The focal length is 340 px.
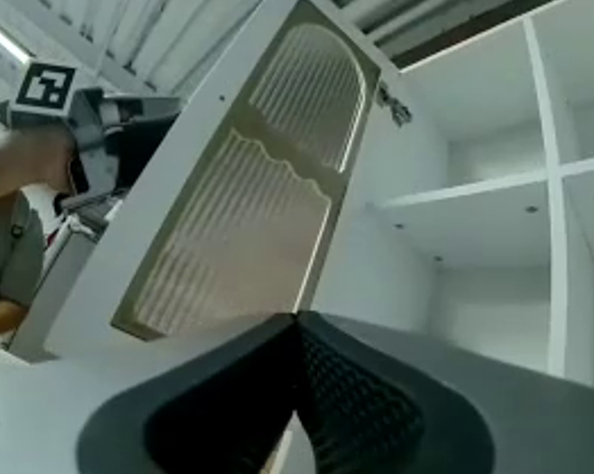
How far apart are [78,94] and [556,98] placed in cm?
59.4

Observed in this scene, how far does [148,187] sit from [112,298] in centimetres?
11.7

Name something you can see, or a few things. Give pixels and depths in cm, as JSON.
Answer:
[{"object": "open door", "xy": [245, 193], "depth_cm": 41.0}]

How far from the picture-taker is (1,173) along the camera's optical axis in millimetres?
250

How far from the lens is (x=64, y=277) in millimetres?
1988

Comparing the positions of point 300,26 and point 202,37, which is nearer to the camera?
point 300,26

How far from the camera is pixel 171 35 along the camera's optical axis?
6.773ft

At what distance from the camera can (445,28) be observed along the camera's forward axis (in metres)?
1.088

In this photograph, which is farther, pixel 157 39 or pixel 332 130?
pixel 157 39

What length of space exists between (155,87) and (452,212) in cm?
301.5

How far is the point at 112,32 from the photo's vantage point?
87.38 inches

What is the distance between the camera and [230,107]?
402mm

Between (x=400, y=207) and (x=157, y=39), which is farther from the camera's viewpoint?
(x=157, y=39)

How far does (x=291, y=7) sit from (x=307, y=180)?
0.961 feet

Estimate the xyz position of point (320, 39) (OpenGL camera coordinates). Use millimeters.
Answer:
(40, 328, -510)

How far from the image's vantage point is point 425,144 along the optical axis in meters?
0.671

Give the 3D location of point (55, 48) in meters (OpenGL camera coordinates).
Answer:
(-2.163, 1.542, -2.345)

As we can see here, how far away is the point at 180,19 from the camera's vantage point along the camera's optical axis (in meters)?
1.902
